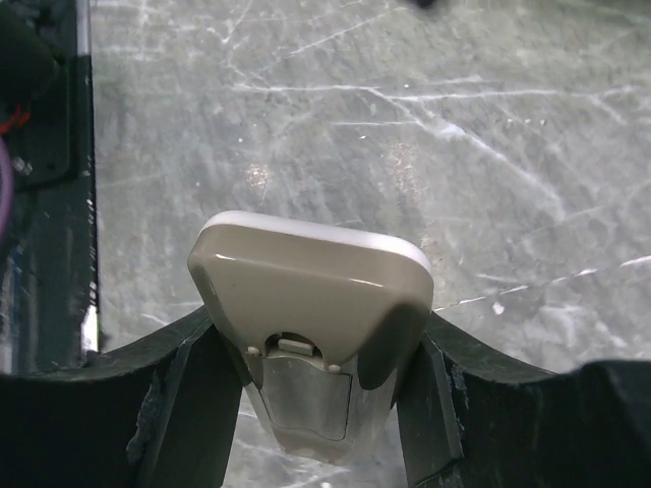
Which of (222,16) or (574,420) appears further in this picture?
(222,16)

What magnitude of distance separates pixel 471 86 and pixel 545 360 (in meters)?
0.184

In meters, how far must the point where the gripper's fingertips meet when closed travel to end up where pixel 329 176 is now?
0.141

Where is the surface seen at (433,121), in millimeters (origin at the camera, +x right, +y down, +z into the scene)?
(69, -83, 274)

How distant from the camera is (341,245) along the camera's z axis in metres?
0.076

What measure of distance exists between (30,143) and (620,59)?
0.438 meters

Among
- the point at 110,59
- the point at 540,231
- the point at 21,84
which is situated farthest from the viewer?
the point at 110,59

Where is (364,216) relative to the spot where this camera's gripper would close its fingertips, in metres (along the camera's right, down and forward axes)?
(0.026, -0.036, 0.115)

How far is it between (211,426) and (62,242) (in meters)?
0.259

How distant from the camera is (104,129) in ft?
1.040

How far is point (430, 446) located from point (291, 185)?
219mm

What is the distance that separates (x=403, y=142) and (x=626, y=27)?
17.2 centimetres

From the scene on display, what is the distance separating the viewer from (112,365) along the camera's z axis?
7.3cm

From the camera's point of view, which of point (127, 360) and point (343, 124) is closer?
point (127, 360)

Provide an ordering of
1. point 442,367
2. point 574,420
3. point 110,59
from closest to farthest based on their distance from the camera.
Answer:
point 574,420, point 442,367, point 110,59

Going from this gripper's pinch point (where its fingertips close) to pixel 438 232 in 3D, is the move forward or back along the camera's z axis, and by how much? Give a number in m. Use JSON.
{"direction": "forward", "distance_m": 0.104}

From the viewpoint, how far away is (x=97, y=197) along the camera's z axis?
0.301m

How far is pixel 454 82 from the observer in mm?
280

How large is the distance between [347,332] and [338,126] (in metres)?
0.227

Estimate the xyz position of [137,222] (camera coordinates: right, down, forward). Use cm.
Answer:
(-14.1, -1.4, 28.9)

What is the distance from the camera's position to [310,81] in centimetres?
29.8

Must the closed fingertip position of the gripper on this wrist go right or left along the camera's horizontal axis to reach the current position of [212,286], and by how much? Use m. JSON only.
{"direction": "left", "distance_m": 0.019}

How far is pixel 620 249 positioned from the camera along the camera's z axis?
23.4 centimetres

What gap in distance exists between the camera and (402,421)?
4.52 inches

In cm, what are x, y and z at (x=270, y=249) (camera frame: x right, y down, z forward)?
(-1.2, 0.1, 7.6)

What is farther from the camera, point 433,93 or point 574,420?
point 433,93

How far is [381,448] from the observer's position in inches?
8.86
